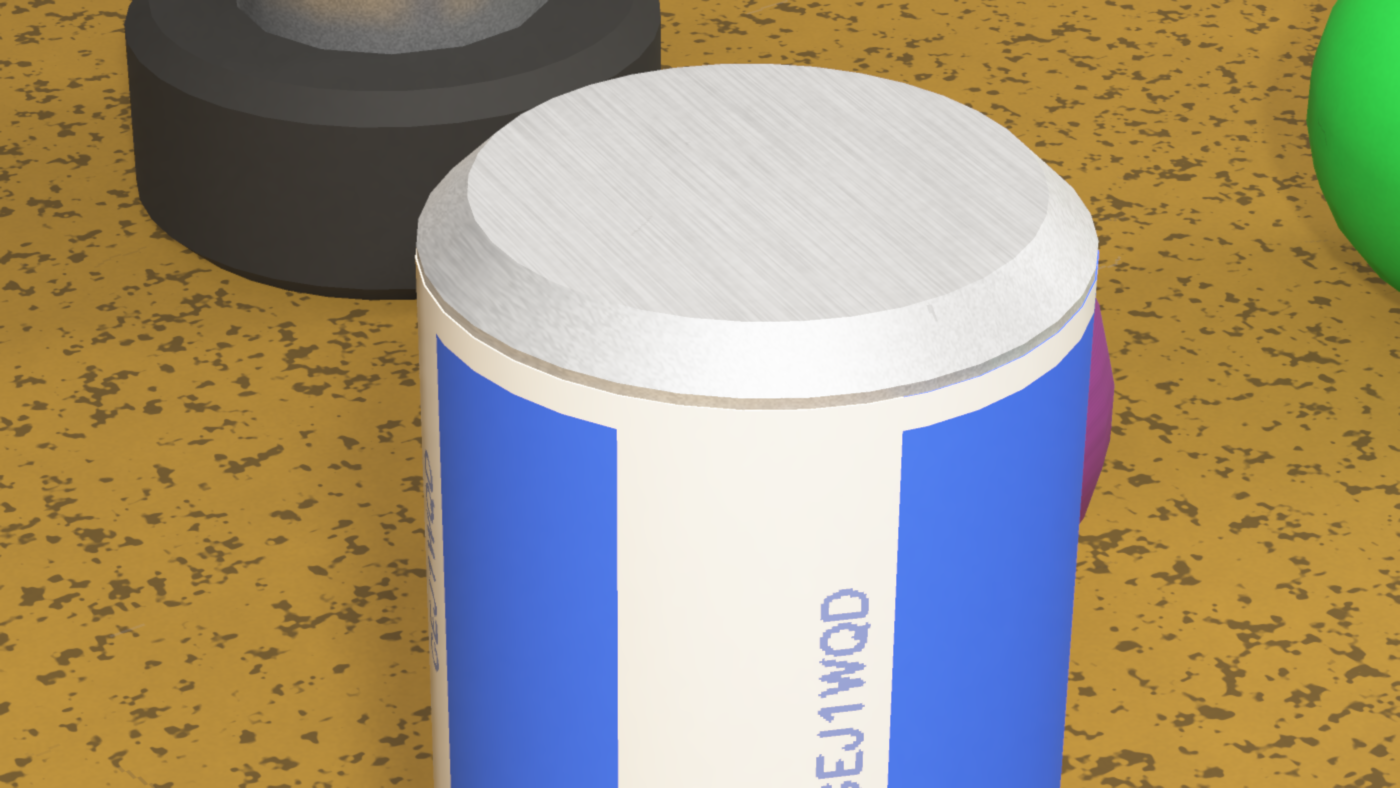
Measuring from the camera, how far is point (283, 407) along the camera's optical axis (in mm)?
512

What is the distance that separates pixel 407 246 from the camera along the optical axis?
1.746ft

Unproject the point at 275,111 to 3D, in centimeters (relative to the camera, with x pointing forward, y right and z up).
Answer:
(52.5, -6.3, 4.2)

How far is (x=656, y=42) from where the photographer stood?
1.817ft

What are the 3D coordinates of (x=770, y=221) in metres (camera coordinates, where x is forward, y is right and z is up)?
(0.269, 0.005, 0.013)

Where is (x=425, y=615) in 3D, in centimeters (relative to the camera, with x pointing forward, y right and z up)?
(46.5, -3.6, -2.9)

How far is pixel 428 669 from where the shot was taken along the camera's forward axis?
1.490ft

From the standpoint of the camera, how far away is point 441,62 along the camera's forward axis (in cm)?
53.3

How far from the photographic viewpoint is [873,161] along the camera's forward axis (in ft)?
0.912

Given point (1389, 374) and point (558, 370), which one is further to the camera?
point (1389, 374)

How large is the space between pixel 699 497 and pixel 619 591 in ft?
0.036

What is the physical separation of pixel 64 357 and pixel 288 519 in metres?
0.059

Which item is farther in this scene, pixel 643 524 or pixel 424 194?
pixel 424 194

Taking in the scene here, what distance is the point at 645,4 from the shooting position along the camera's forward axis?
55.6cm

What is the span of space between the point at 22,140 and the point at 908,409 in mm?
359

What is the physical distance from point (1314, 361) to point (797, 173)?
26.5 cm

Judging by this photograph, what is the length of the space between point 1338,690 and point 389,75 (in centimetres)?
17.2

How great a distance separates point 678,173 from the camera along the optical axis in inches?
10.86

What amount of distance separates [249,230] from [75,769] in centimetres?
12.4

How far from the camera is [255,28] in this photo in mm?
543

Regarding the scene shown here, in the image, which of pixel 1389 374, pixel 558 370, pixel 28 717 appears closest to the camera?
pixel 558 370

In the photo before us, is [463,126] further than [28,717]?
Yes

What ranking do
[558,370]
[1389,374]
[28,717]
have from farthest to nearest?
[1389,374]
[28,717]
[558,370]
